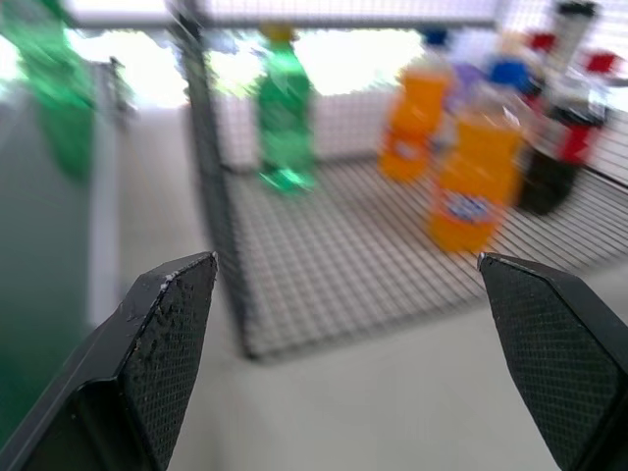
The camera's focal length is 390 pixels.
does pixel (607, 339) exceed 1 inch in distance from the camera Yes.
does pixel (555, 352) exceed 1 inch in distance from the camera Yes.
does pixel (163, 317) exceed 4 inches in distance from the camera No.
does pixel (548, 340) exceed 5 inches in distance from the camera No.
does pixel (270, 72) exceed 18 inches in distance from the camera No.
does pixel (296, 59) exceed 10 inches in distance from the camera Yes.
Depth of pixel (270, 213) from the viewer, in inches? 15.5
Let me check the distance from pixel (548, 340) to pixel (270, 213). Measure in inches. 13.2
